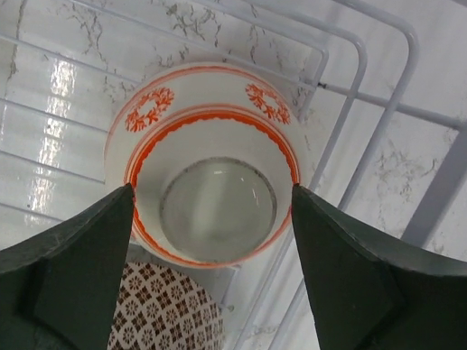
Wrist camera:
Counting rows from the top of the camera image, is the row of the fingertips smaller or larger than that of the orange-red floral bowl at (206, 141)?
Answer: Larger
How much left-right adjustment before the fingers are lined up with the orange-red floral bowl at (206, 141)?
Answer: Left 2 mm
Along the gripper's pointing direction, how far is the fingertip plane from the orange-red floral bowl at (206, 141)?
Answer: Approx. 11 mm
